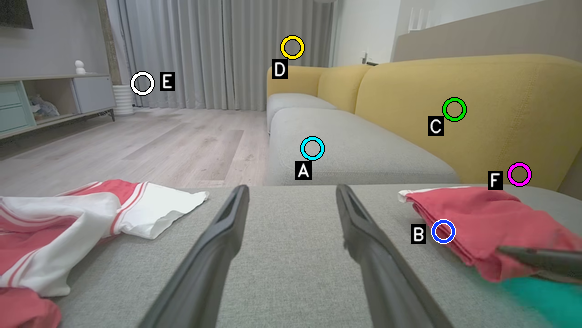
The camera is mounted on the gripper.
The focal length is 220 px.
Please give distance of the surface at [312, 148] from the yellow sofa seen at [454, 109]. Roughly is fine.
About 52 centimeters

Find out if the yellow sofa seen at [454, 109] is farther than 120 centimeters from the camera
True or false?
False

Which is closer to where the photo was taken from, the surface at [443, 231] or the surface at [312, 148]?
The surface at [443, 231]

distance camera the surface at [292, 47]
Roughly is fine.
About 332 centimeters

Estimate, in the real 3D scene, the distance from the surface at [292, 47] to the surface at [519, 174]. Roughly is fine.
About 336 centimeters

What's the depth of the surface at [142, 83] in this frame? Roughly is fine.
About 325 centimeters

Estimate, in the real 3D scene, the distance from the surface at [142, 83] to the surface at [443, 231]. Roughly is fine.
About 409 centimeters

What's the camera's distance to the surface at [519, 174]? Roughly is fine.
About 61 centimeters

